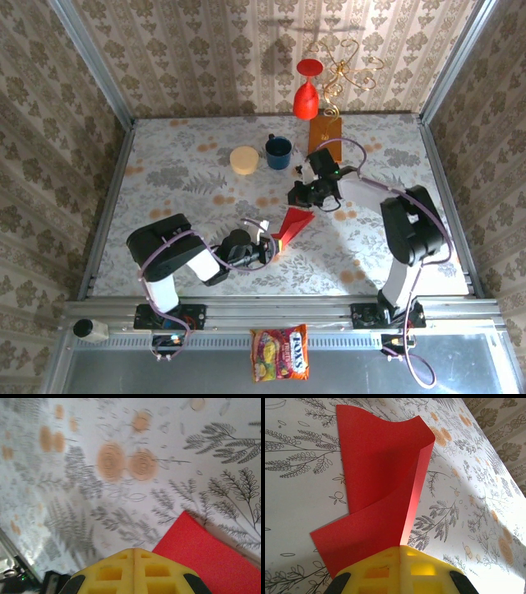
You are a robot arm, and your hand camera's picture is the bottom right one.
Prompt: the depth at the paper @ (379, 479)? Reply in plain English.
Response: The camera depth at the paper @ (379, 479) is 0.124 meters.

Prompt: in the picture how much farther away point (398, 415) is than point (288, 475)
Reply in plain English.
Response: The depth of point (398, 415) exceeds that of point (288, 475) by 0.113 meters.

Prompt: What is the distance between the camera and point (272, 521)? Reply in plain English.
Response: The range from the camera to point (272, 521) is 0.078 meters.

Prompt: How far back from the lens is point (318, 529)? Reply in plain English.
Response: From the lens, point (318, 529) is about 0.090 meters away.

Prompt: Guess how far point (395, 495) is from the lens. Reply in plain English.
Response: The image puts point (395, 495) at a depth of 0.116 meters.

